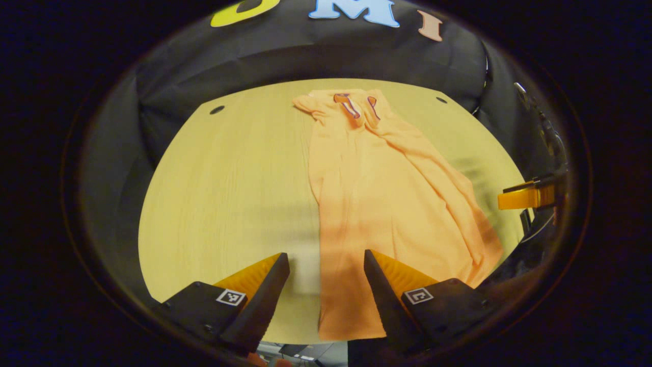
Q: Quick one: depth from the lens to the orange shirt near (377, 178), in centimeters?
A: 23.1 centimeters
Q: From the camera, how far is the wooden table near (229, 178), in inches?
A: 9.1 inches
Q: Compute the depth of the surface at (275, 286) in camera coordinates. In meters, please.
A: 0.095 meters
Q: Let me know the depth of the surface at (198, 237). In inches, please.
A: 6.7 inches
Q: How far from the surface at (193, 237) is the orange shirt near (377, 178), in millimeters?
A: 296 millimeters
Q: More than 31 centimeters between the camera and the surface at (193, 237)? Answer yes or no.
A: no
